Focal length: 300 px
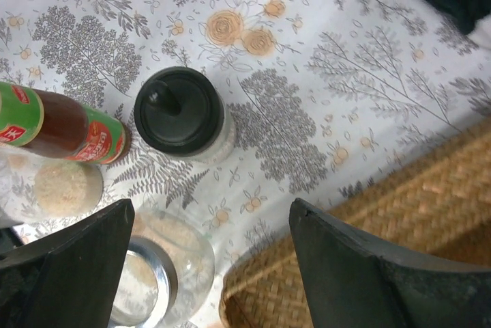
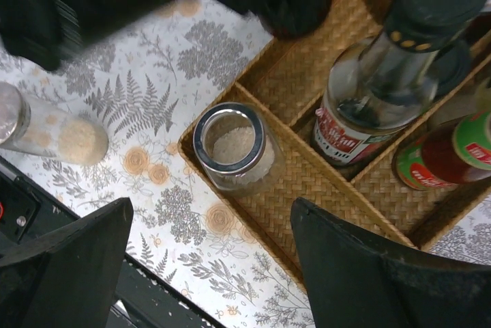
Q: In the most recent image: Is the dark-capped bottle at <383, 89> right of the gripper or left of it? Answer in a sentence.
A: Aligning the TCP with the dark-capped bottle at <383, 89> requires a shift to the right.
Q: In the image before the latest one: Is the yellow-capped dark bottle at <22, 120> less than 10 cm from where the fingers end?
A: No.
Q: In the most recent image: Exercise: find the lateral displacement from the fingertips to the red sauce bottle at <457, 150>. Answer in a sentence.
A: The left/right displacement of the red sauce bottle at <457, 150> relative to the tool tip is 17.5 cm to the right.
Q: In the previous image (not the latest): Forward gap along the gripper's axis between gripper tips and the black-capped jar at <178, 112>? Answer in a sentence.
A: The along-axis distance from the fingertips to the black-capped jar at <178, 112> works out to 7.0 cm.
